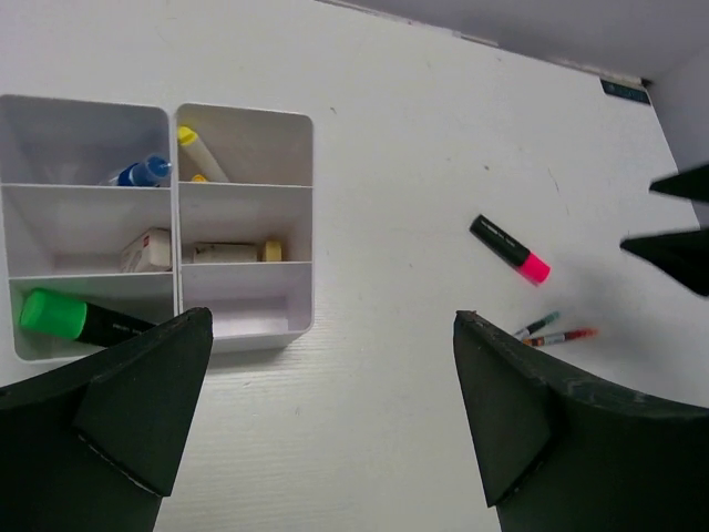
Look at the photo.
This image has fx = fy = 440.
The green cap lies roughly 21.8 cm from the fingertips.
